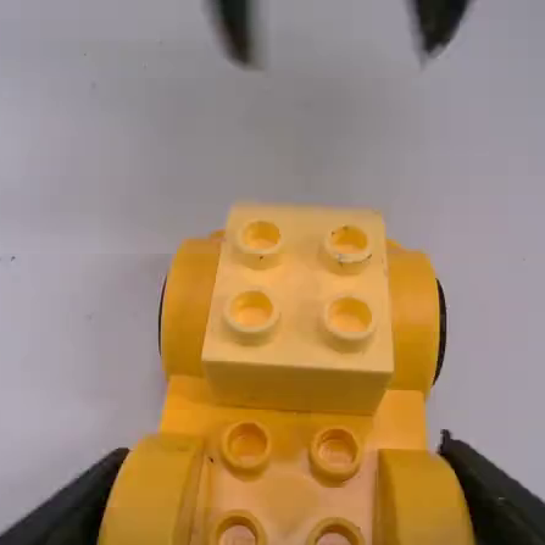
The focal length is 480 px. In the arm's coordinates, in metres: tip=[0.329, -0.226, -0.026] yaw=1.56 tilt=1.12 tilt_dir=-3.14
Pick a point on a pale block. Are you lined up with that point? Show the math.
Pale block: pixel (300, 283)
Where the gripper would land if lowered straight down: (287, 470)
Error right in the image ≈ 0.004 m
Error up in the image ≈ 0.024 m
Image right, in the arm's axes = (cos(yaw), sin(yaw)) = (cos(1.56), sin(1.56)) = (0.011, 1.000)
Image up, in the arm's axes = (-sin(yaw), cos(yaw)) = (-1.000, 0.011)
Move = error right × image right + error up × image up = 0.004 × (0.011, 1.000) + 0.024 × (-1.000, 0.011) = (-0.024, 0.004) m
Goal = tip + move = (0.329, -0.226) + (-0.024, 0.004) = (0.305, -0.222) m
Distance to move = √((-0.024)² + 0.004²) = 0.024 m
Lined up (within 0.02 m)? 0.024 ≥ 0.02, so no
